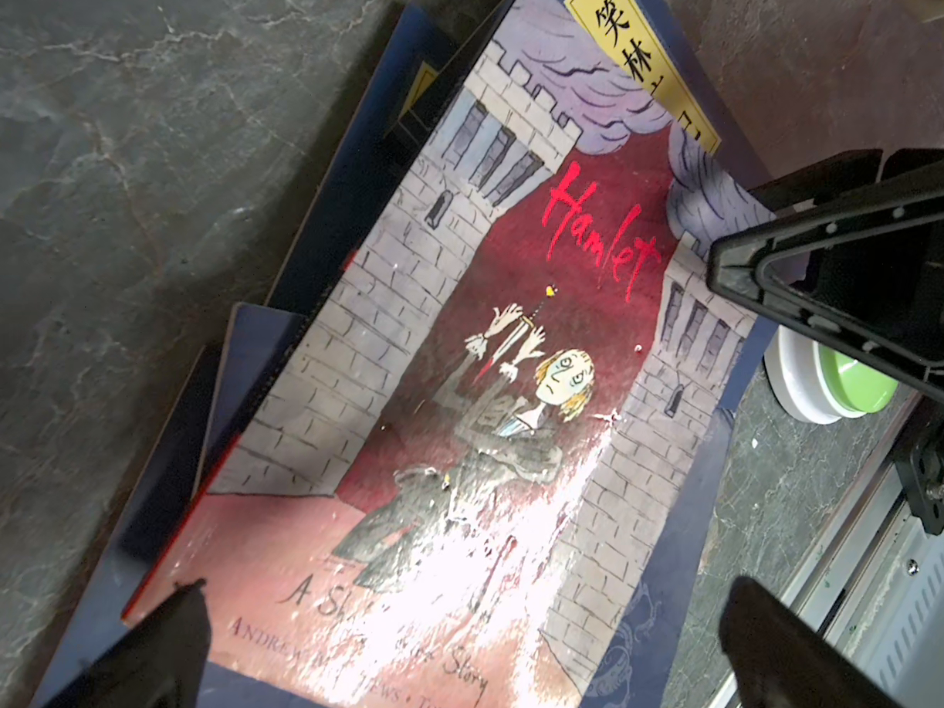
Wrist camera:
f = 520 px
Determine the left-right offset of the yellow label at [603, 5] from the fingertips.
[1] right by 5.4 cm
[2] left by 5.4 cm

[1] right by 5.4 cm

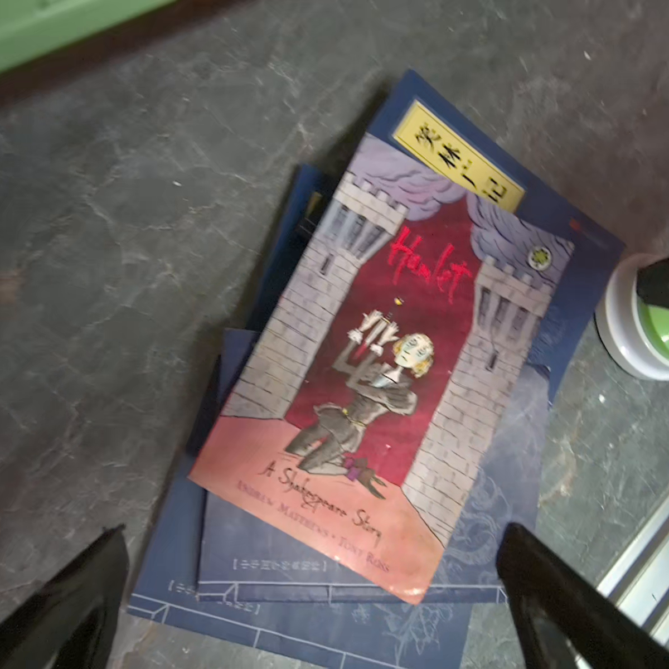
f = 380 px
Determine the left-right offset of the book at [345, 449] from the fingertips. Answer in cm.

right by 1.6 cm

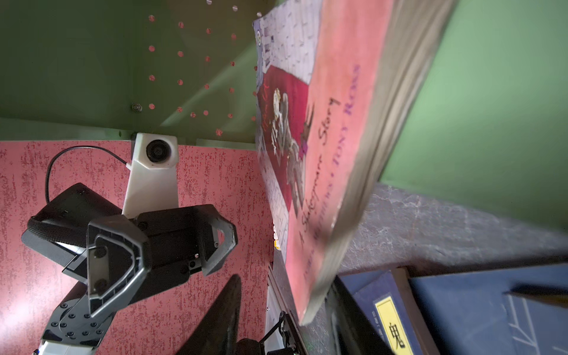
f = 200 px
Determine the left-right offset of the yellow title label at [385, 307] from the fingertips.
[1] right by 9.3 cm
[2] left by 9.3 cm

[1] right by 9.3 cm

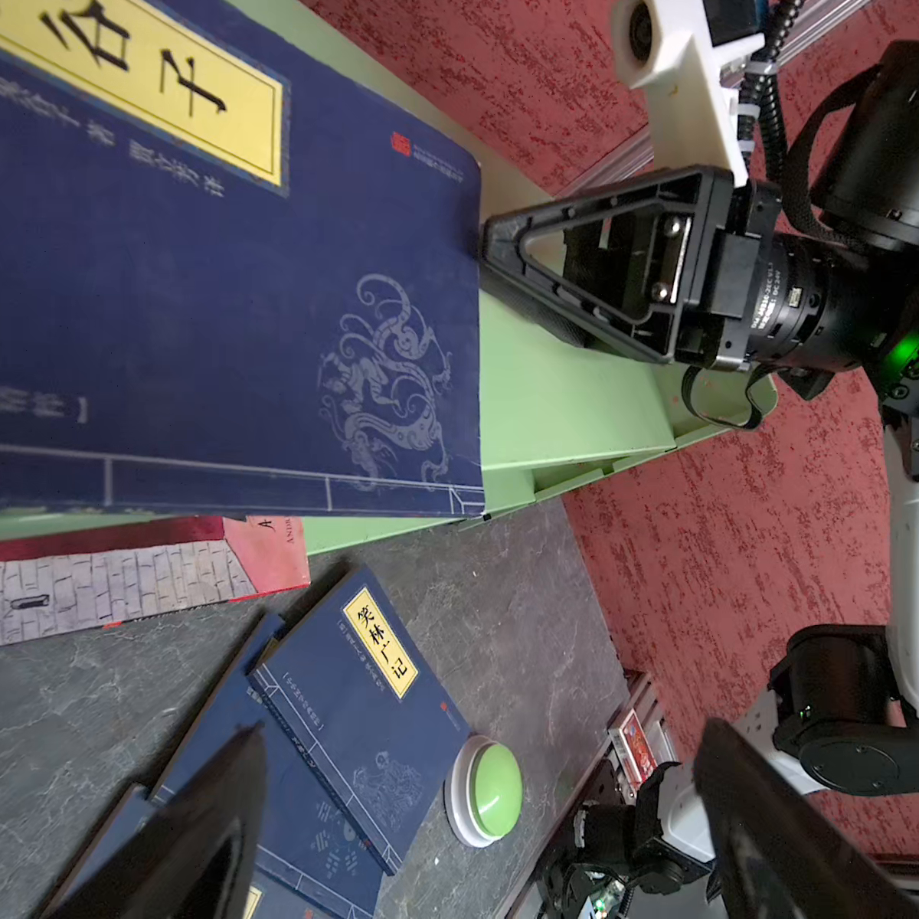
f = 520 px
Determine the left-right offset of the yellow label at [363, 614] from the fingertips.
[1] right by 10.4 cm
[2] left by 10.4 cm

[2] left by 10.4 cm

